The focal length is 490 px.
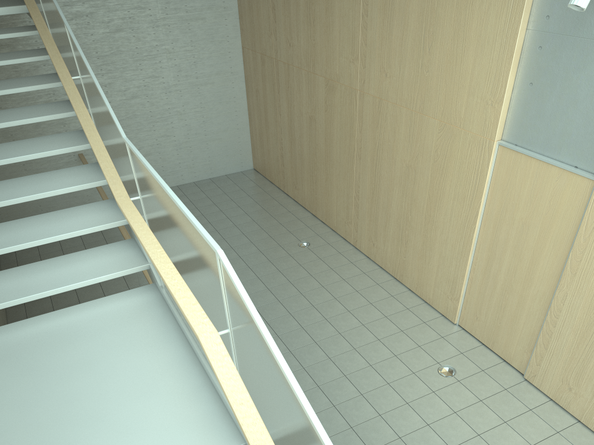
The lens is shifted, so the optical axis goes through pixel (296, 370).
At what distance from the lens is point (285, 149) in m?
8.17

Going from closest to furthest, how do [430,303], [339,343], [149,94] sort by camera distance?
[339,343] → [430,303] → [149,94]

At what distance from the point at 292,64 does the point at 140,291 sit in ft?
17.2

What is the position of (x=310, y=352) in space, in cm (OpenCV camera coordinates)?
(15, -20, 549)

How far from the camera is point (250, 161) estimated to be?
9.58 meters

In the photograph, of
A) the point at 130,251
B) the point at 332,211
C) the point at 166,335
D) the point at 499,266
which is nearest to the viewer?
the point at 166,335

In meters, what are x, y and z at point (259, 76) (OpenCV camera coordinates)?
(-0.63, -4.84, 8.13)

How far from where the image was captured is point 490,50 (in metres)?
4.12

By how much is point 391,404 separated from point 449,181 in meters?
2.36

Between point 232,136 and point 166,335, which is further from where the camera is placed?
point 232,136

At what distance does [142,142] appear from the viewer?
27.9ft

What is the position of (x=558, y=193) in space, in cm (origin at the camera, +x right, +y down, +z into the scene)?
(214, -144, 404)

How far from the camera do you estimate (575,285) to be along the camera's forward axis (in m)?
4.15

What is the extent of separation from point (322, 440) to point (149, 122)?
859 cm

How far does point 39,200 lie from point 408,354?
682 cm

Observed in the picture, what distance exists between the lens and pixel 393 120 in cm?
551

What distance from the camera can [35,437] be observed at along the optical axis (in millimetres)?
2612

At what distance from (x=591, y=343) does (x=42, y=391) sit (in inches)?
166

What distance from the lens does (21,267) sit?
3.68 meters

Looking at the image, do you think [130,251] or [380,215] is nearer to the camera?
[130,251]

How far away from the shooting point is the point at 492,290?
16.6ft

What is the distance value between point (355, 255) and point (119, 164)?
4.17m

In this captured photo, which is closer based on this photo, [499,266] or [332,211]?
[499,266]
